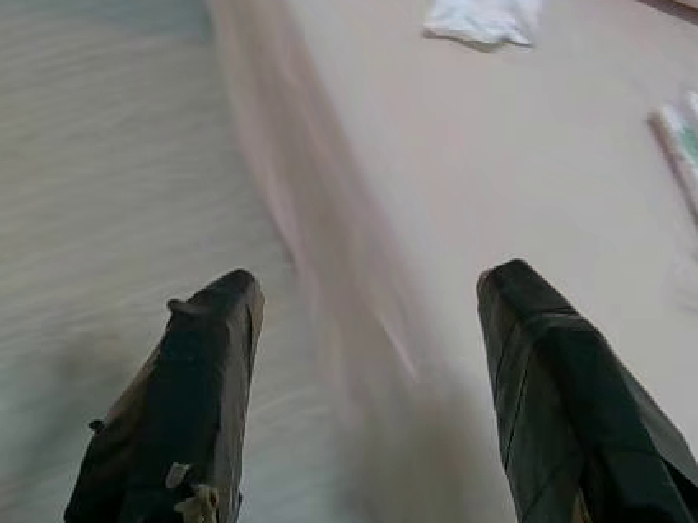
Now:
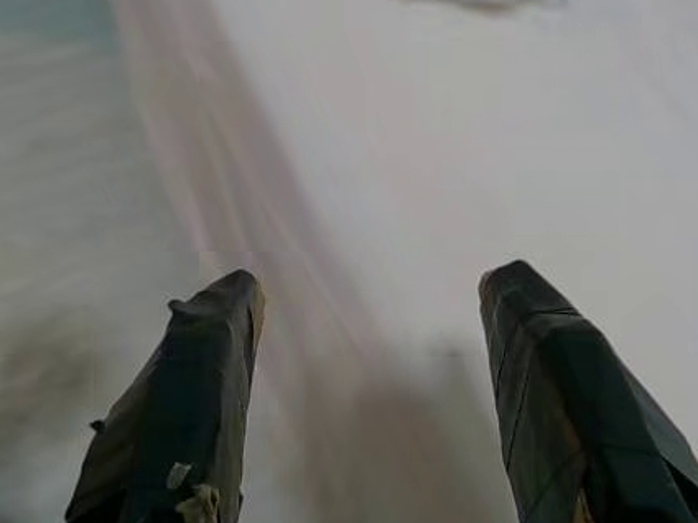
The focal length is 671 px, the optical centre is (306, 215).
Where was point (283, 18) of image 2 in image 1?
[347, 50]
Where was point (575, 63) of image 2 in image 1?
[532, 89]
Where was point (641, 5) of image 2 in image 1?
[582, 52]
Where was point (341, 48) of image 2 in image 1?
[384, 72]
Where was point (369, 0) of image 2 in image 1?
[404, 40]
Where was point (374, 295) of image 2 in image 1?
[393, 223]
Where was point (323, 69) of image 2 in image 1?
[371, 85]
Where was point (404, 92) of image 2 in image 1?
[421, 103]
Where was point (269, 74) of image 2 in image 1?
[336, 86]
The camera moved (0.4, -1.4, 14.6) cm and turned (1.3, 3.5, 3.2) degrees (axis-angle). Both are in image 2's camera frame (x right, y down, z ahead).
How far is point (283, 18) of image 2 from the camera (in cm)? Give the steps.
Match in image 1: (347, 50)
Lens distortion: small
With the camera's turn undone = (347, 50) rotated by (-1.3, -3.5, -3.2) degrees = (297, 65)
Parallax in y = 65 − 18 = 47 px
Pixels from centre = 65 − 215 = -150 px
Depth = (focal length × move down − pixels from centre × move ahead) / parallax = (671 × (-1.4) − (-150) × 14.6) / 47 = (-939.4 − (-2190)) / 47 = 1250.6 / 47 = 26.6 cm
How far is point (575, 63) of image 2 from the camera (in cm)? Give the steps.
Match in image 1: (532, 89)
Lens distortion: small
With the camera's turn undone = (532, 89) rotated by (-1.3, -3.5, -3.2) degrees = (480, 96)
Parallax in x = 480 − 575 = -95 px
Pixels from centre = 480 − 306 = 174 px
Depth = (focal length × move right − pixels from centre × move ahead) / parallax = (671 × 0.4 − 174 × 14.6) / (-95) = (268.4 − 2540.4) / (-95) = -2272 / (-95) = 23.9 cm
